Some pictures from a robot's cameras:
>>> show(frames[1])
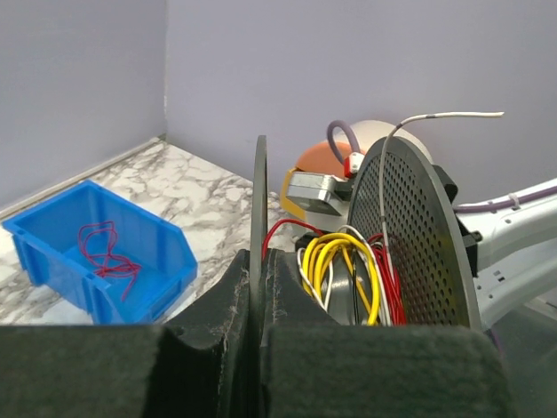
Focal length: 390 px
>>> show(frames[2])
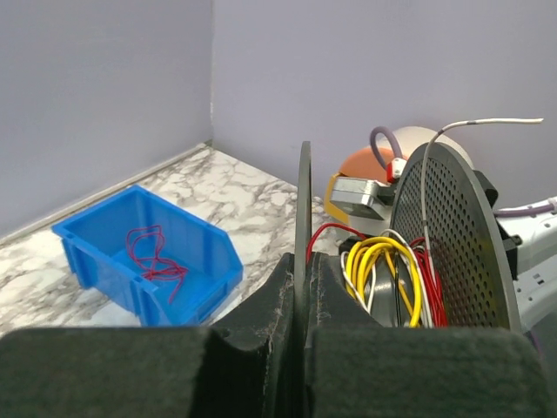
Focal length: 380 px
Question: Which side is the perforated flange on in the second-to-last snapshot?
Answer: right

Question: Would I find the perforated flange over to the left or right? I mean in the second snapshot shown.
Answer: right

